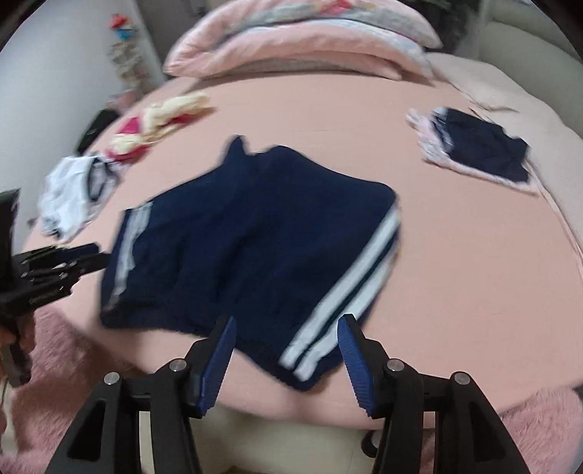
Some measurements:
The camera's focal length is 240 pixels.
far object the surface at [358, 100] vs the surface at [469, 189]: The surface at [358, 100]
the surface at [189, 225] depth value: 288 mm
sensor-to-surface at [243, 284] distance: 230 mm
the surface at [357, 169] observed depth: 316 mm
